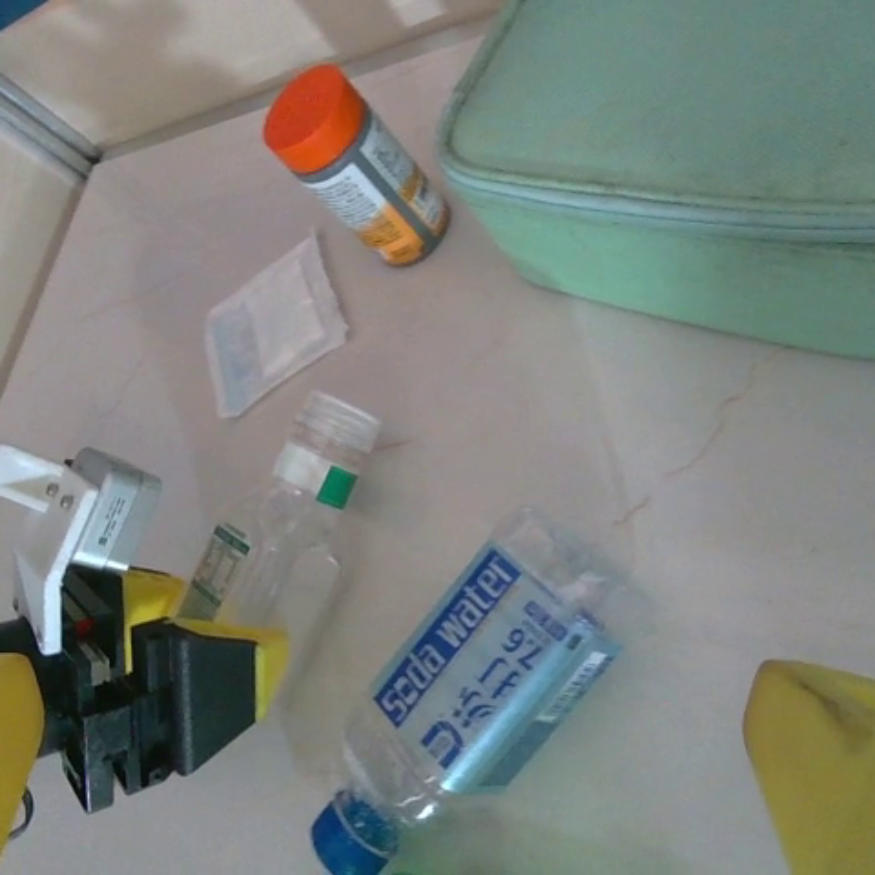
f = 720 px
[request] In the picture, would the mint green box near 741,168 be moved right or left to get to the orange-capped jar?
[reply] Left
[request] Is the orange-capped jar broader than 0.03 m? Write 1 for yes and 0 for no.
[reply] 1
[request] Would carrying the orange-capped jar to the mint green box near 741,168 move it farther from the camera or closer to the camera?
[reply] Closer
